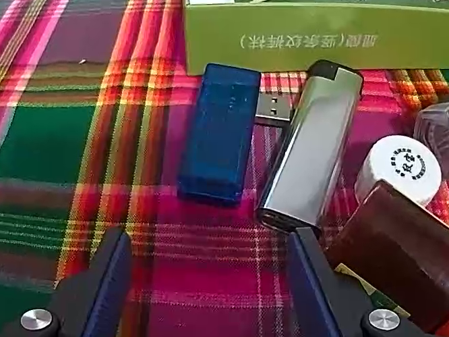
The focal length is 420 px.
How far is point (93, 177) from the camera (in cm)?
14.3
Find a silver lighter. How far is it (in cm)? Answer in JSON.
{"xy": [311, 146], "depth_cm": 14.0}
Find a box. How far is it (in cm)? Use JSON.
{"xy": [369, 49], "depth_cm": 16.6}
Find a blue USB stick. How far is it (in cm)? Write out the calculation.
Pixel: (218, 134)
Endpoints: (187, 128), (251, 141)
Apparent span = √((251 - 187)² + (141 - 128)²) = 65 px
True span ≈ 2.1 cm
Distance = focal length · true span / apparent span = 420 · 2.1 / 65 = 13.6 cm
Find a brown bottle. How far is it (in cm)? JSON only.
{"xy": [409, 261], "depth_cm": 9.0}
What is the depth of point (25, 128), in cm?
15.8
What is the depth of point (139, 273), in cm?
12.1
